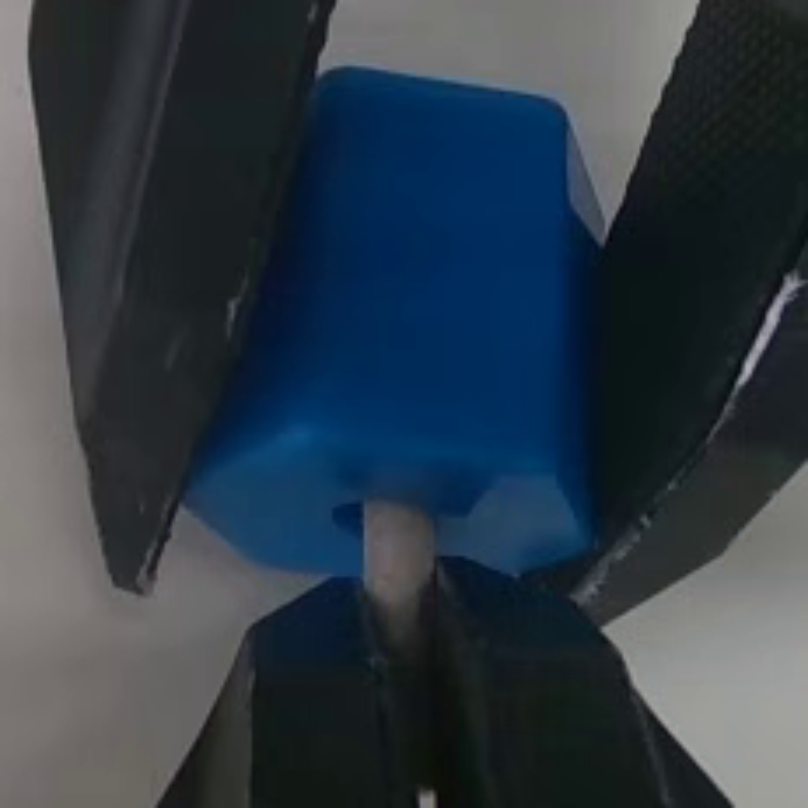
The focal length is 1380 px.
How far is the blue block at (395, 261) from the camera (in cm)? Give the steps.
True size ≈ 2.9 cm
Endpoints: (390, 496), (400, 73)
Size in the image = √((400 − 390)² + (496 − 73)²) = 423 px
Depth = focal length × true size / size in the image = 1380 × 2.9 / 423 = 9.5 cm
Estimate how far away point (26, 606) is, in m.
0.103
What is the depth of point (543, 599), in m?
0.086
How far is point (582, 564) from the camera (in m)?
0.095
